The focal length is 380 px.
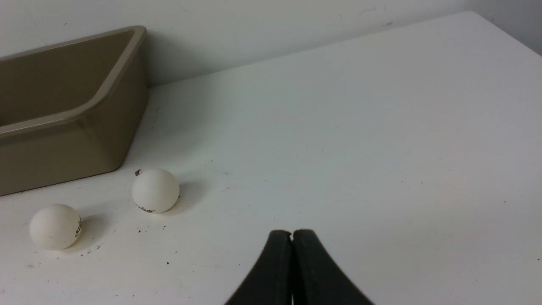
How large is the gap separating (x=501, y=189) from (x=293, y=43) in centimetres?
36.5

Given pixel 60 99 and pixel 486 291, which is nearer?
pixel 486 291

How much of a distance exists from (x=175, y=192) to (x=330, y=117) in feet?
0.595

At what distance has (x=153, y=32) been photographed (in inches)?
21.21

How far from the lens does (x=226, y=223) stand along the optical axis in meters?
0.329

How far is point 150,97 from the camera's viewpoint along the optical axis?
0.556 meters

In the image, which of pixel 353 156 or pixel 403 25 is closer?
pixel 353 156

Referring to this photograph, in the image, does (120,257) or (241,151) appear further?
(241,151)

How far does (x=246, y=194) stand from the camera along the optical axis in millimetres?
352

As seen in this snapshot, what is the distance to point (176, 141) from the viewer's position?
0.447 meters

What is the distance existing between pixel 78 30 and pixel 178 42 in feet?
0.441

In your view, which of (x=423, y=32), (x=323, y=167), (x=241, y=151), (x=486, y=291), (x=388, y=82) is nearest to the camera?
(x=486, y=291)

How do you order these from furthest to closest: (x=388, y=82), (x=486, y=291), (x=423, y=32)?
(x=423, y=32) → (x=388, y=82) → (x=486, y=291)

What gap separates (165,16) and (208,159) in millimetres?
243

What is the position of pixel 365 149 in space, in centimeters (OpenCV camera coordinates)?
(8.2, -0.9, 36.5)

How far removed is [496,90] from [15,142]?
0.479 metres

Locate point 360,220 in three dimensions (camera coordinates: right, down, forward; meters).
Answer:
(0.064, 0.048, 0.301)

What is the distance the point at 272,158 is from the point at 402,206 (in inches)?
5.38

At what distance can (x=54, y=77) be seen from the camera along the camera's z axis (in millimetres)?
539

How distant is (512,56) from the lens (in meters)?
0.435

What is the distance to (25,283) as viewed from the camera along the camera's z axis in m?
0.325

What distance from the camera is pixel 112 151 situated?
0.406 m

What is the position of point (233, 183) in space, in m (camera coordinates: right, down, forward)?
(-0.044, 0.023, 0.367)
